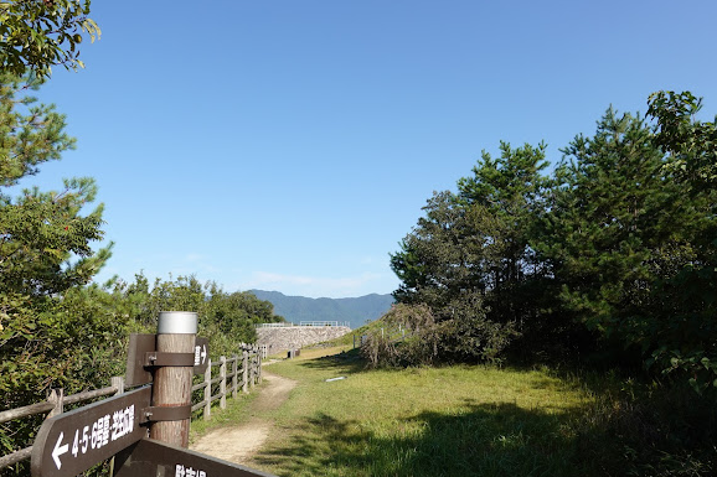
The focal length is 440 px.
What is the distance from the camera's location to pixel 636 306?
11.4 m

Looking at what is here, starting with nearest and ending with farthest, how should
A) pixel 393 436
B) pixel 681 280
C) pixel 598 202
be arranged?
1. pixel 681 280
2. pixel 393 436
3. pixel 598 202

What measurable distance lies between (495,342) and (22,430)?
1547cm

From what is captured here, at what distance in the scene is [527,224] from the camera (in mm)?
17331

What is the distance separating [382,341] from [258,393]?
6199mm

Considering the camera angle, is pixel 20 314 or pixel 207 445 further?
pixel 207 445

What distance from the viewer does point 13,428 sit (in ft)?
18.5

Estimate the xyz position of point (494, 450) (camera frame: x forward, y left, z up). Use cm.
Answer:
(665, -209, -326)

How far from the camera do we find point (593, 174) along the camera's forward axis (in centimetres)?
1445

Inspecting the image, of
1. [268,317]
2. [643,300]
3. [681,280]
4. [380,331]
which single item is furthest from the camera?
[268,317]

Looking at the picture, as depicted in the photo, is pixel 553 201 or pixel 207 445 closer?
pixel 207 445

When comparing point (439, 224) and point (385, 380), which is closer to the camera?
point (385, 380)

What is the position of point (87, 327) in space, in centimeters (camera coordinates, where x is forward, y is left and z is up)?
(572, 362, -119)

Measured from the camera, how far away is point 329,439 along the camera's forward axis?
791 cm

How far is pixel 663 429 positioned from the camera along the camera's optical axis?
5474 mm

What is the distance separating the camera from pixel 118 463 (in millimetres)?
2149

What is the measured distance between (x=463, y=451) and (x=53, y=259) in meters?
6.49

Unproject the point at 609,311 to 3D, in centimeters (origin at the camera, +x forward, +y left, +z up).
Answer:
(1196, -685, -200)

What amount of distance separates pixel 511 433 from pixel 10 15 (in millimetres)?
8253

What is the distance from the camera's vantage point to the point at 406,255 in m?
23.5

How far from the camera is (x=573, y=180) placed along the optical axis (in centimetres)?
1505

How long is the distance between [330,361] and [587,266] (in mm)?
16913

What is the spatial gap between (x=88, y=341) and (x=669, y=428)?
778 centimetres
